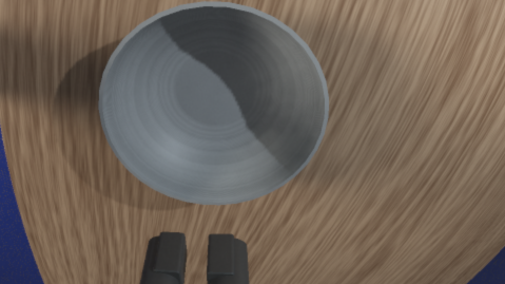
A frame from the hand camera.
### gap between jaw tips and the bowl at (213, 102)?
15.4 cm

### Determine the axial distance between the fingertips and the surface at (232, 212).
15.8 cm

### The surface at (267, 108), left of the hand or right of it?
right

